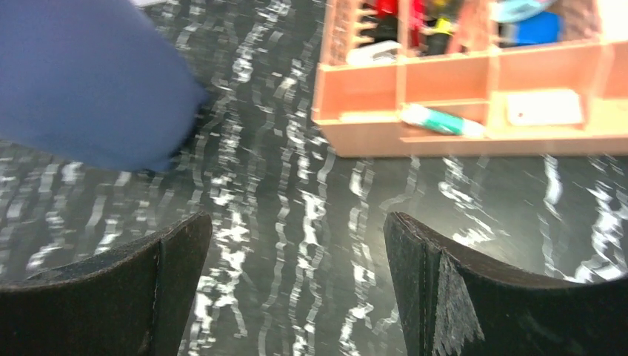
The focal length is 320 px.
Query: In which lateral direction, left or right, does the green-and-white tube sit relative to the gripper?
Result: right
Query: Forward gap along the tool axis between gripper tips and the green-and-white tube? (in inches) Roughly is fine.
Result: 6
